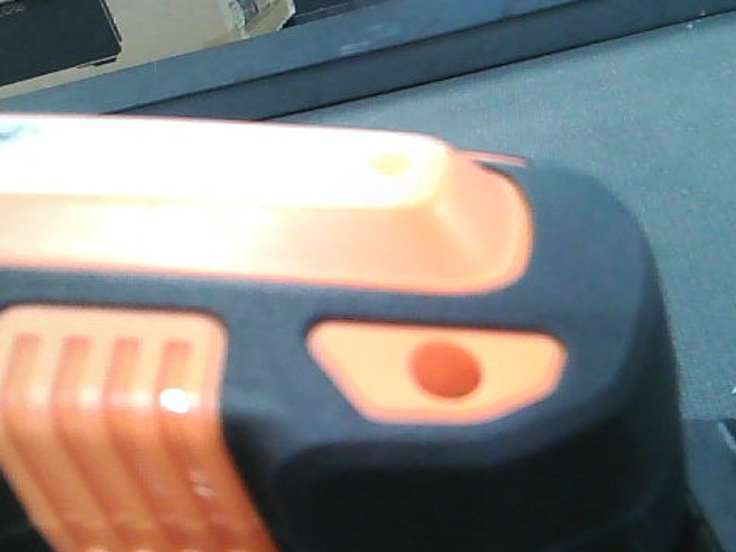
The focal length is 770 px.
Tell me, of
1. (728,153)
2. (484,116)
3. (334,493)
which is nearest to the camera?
(334,493)

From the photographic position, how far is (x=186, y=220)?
0.239ft

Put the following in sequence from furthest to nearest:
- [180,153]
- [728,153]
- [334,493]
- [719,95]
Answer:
[719,95]
[728,153]
[180,153]
[334,493]

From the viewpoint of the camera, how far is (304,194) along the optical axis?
0.283ft

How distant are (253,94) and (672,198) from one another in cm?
46.5

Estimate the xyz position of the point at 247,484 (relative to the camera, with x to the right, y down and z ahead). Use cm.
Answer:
(-1.3, 2.2, 8.4)

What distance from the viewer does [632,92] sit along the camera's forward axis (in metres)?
0.55

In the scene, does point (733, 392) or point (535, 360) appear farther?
point (733, 392)

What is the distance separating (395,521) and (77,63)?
0.84 metres

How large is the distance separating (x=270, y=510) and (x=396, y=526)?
0.03 m

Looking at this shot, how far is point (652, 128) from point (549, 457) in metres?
0.48

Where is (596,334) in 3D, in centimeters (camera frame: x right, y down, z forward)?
(2.0, 0.5, 6.8)

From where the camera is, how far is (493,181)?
80 mm

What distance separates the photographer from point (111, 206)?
7.5 centimetres

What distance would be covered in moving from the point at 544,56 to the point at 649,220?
0.33 metres

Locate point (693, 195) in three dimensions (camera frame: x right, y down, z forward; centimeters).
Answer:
(17.4, -4.3, 40.6)

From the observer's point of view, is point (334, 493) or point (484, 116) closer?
point (334, 493)

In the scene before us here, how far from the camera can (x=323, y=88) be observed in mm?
743

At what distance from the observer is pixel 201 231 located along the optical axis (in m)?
0.07

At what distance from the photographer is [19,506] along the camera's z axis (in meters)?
0.07

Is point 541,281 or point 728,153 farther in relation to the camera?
point 728,153

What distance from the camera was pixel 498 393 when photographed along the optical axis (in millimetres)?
61

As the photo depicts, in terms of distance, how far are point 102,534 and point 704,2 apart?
0.69 m
